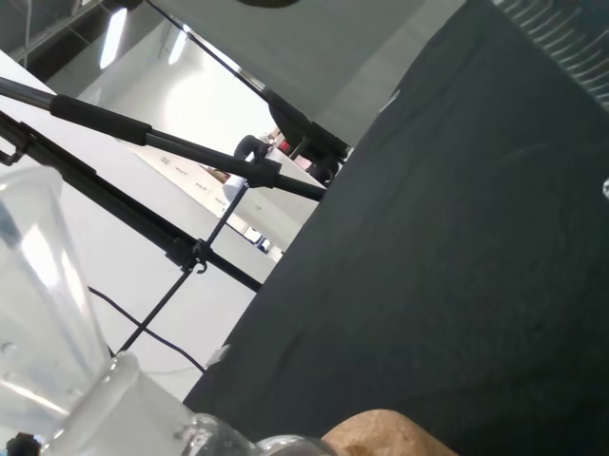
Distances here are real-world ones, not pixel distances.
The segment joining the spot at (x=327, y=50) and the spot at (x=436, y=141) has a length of 1.64 m.
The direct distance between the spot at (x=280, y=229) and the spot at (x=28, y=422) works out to 2.51 m.
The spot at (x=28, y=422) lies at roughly 0.12 m from the camera.
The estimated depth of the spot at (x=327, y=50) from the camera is 1.97 m.
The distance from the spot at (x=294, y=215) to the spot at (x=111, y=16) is 5.14 m.
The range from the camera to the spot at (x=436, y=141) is 0.43 m.
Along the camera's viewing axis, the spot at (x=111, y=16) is 6.62 m out.
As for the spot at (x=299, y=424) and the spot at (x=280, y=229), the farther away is the spot at (x=280, y=229).
